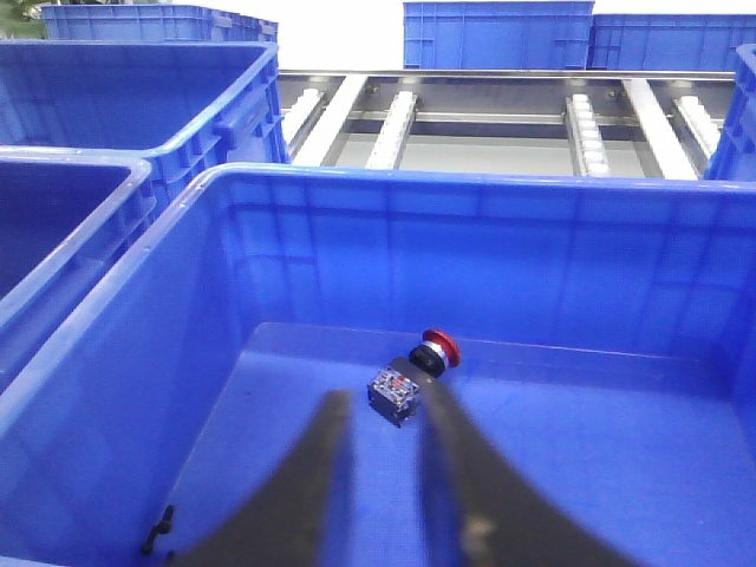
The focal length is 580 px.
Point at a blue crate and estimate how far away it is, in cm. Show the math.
Location: (447, 34)
Opposite edges: (404, 35), (588, 35)
Apparent span = 588 − 404 = 184 px
Actual span ≈ 42.0 cm
Distance from the camera = focal length × actual span ÷ apparent span = 580 × 42.0 ÷ 184 = 132.4 cm
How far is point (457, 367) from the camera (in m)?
0.492
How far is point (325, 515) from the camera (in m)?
0.072
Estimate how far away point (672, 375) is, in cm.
47.3
